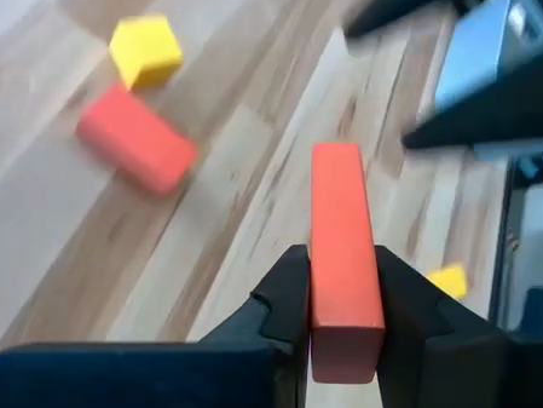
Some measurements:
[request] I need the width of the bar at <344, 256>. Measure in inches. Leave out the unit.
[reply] 0.6
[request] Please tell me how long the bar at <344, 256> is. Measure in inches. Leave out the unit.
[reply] 2.5
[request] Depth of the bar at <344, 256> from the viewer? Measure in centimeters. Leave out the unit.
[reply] 8.8
